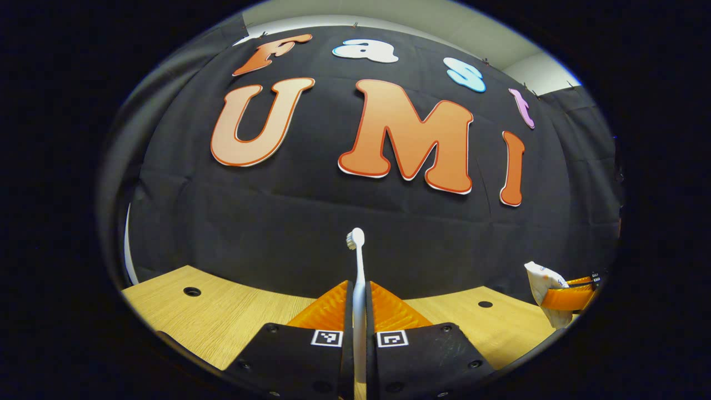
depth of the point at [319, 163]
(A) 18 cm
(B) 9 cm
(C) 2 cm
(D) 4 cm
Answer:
A
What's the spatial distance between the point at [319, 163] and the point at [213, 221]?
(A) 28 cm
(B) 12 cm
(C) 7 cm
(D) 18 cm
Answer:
D
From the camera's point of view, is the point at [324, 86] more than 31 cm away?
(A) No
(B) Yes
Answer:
A
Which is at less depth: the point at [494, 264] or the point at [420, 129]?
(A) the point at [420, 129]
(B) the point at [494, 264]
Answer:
A
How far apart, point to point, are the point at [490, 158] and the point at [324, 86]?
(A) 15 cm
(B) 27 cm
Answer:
B
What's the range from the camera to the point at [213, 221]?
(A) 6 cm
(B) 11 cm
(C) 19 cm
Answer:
C
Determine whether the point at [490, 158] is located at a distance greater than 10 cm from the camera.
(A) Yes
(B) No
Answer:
A
